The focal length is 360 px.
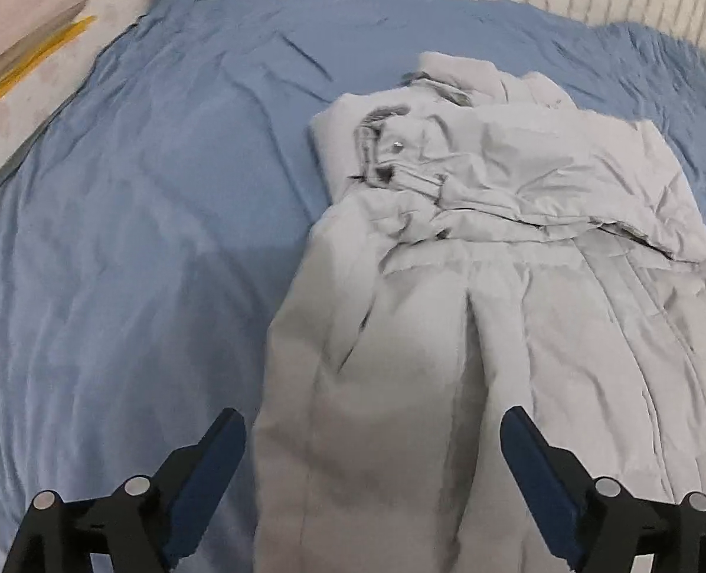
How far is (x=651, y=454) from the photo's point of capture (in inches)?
6.34

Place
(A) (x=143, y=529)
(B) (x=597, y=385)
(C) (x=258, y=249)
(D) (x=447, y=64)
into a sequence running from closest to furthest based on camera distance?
1. (A) (x=143, y=529)
2. (B) (x=597, y=385)
3. (C) (x=258, y=249)
4. (D) (x=447, y=64)

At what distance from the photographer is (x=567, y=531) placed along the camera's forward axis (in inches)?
2.31

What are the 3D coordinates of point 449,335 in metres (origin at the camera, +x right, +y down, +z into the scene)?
(0.054, 0.027, 0.205)

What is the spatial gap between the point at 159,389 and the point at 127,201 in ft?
0.791

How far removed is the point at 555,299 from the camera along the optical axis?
22.8cm

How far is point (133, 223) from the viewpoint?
341 millimetres

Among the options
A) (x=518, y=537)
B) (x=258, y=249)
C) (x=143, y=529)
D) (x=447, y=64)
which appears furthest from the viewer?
(x=447, y=64)

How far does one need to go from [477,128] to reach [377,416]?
0.225 metres

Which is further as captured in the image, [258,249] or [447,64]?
[447,64]

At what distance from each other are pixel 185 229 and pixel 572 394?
348mm

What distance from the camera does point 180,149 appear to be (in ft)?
1.340

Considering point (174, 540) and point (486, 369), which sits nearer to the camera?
point (174, 540)

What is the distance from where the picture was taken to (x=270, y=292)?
286 mm

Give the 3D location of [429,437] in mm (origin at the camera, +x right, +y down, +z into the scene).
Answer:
(38, 76, 174)

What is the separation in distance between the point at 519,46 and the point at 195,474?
1.020 m

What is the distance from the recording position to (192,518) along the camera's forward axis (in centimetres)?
6.9

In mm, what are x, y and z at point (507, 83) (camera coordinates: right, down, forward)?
(202, -278, 412)

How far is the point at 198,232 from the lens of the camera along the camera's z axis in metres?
0.328

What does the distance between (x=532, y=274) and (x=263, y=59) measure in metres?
0.594

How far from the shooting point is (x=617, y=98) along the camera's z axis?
0.610 m

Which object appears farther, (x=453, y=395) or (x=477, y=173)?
(x=477, y=173)

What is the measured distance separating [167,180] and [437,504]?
0.408m
